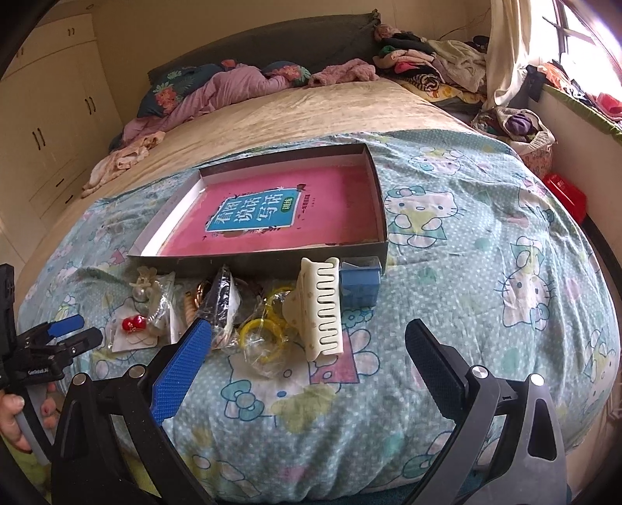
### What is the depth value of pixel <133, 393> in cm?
4.9 cm

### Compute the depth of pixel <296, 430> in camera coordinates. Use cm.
13.5 cm

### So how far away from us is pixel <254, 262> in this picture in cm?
20.7 cm

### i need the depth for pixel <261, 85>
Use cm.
119.7 cm

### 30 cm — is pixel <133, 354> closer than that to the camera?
yes

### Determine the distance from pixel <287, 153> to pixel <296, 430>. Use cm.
36.7 cm

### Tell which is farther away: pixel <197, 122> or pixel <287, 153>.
pixel <197, 122>

